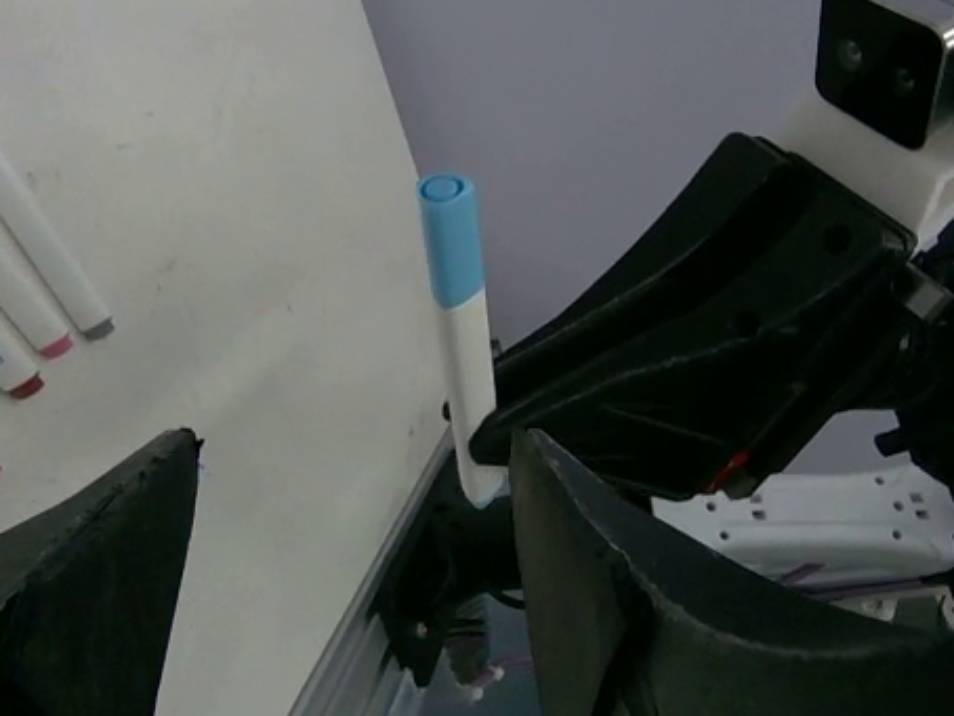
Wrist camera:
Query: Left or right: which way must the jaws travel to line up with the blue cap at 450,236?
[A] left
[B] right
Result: B
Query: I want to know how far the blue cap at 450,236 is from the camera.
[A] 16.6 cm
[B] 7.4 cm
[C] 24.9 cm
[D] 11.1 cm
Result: A
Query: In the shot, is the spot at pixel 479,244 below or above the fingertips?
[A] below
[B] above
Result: B
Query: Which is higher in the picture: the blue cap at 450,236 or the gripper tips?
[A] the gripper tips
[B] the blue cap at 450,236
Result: B
